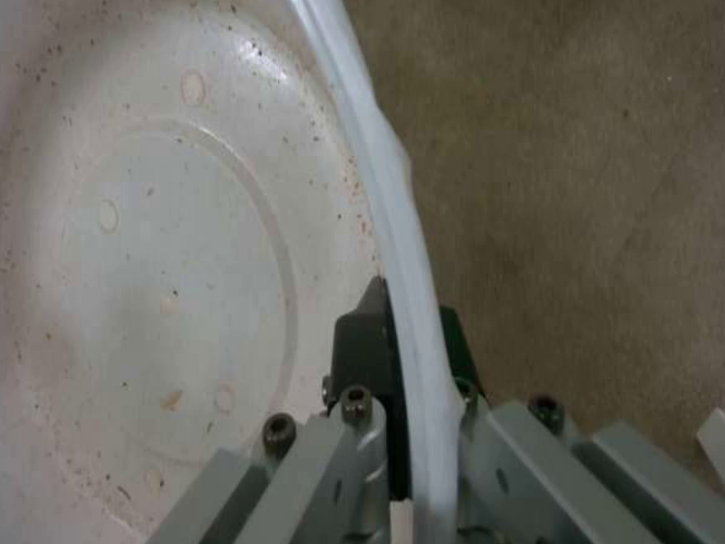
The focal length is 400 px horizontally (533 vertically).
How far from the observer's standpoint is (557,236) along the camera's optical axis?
640mm

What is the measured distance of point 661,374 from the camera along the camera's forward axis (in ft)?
2.094

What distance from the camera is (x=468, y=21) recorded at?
0.627 metres

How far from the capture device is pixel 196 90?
173 mm

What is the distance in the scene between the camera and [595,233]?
628 mm

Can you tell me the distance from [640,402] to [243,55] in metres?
0.730

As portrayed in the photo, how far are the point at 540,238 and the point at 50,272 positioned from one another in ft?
2.070

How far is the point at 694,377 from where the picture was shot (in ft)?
2.064

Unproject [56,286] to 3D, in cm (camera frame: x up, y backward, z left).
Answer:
(-0.5, -19.5, 15.2)

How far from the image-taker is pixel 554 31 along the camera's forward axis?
601 mm

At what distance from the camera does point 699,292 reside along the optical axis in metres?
0.611

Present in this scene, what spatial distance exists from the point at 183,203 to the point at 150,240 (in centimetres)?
2.2

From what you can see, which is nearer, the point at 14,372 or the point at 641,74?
the point at 14,372

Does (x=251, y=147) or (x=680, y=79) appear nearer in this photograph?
(x=251, y=147)

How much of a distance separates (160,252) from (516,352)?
0.617 m

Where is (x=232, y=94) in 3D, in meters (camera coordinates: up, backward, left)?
(0.057, -0.170, 0.056)

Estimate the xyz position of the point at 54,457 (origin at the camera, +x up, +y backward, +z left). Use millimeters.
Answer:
(-69, -196, 153)

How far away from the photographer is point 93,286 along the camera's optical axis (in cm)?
19.5

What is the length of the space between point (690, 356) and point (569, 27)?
1.387ft

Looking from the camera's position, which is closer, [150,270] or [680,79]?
[150,270]

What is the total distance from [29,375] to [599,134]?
2.280ft
